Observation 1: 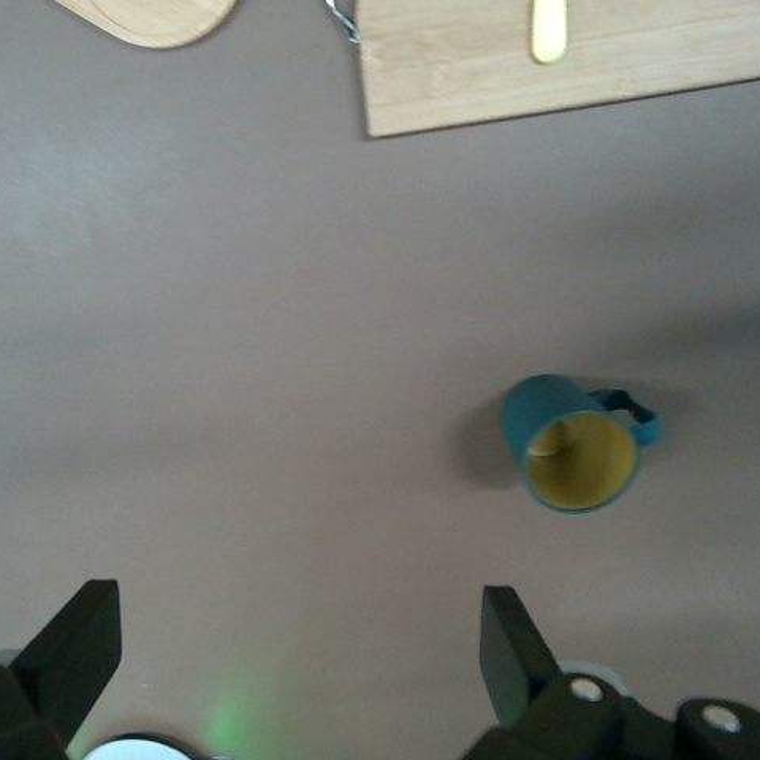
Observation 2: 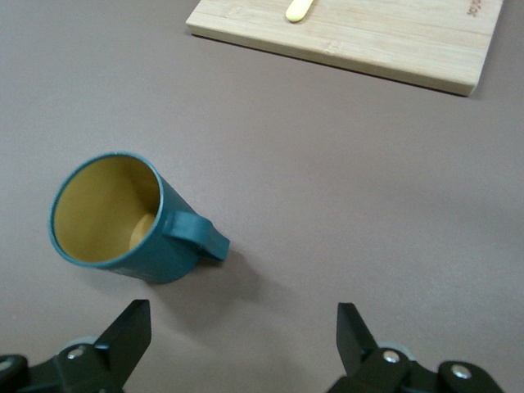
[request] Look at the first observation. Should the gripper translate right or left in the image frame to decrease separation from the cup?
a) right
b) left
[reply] a)
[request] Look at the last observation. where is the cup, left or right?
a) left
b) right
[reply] a)
